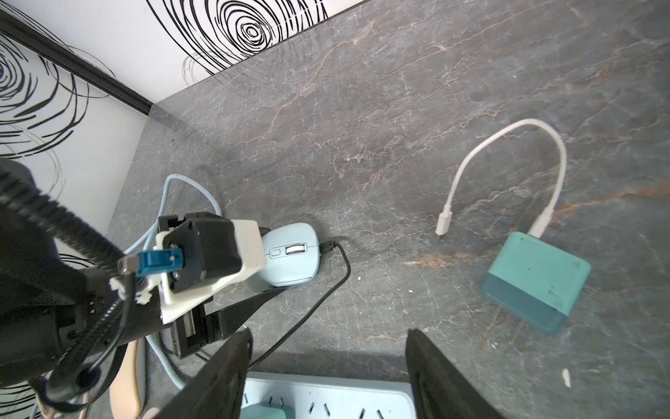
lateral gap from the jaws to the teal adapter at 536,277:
125 millimetres right.
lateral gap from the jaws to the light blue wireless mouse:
38 millimetres left.
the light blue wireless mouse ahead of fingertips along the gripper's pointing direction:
133 millimetres.
